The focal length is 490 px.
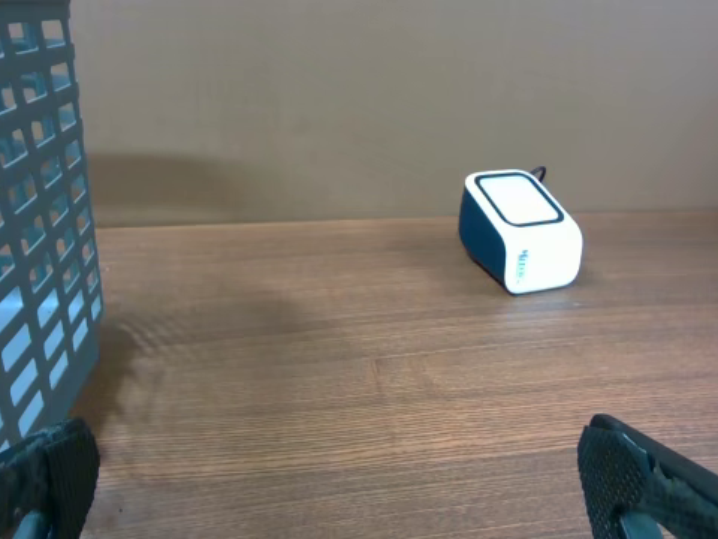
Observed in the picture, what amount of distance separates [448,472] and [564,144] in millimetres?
487

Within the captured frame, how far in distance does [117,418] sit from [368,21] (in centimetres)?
45.7

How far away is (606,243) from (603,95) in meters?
0.18

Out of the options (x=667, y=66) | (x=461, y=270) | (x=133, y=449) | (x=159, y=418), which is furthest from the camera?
(x=667, y=66)

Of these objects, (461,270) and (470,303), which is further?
(461,270)

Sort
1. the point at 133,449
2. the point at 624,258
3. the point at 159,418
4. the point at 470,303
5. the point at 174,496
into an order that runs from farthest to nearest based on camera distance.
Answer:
1. the point at 624,258
2. the point at 470,303
3. the point at 159,418
4. the point at 133,449
5. the point at 174,496

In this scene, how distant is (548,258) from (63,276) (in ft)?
1.34

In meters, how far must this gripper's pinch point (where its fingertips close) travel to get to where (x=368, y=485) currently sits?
0.21

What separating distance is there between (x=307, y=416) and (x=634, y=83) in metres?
0.57

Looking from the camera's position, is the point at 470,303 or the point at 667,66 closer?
the point at 470,303

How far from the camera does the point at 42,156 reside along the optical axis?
0.26 m

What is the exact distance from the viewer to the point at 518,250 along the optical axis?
464 millimetres

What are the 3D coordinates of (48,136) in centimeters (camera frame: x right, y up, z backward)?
(-17.8, 7.6, -27.0)

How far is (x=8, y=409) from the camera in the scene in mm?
233

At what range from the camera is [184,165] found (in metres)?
0.56

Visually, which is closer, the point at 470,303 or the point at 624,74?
the point at 470,303

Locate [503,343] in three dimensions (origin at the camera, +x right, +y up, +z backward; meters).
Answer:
(0.122, -0.063, -0.416)

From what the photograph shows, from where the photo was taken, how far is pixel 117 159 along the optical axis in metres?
0.55

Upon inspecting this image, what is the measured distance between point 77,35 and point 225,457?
45.1 centimetres

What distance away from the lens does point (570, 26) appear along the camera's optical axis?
1.850 feet

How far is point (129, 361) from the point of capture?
37.6 centimetres

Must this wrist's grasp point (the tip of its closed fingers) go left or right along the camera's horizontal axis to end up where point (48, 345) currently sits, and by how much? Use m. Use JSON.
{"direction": "left", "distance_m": 0.180}

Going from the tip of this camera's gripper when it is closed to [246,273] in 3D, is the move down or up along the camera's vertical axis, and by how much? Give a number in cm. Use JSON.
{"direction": "up", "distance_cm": 3.0}

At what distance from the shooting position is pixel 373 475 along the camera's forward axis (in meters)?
0.29

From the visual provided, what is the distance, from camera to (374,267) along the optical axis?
0.53 meters

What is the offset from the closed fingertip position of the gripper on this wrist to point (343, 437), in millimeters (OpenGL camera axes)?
(-6, -77, -224)

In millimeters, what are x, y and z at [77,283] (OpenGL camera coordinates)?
(-189, -10, -316)
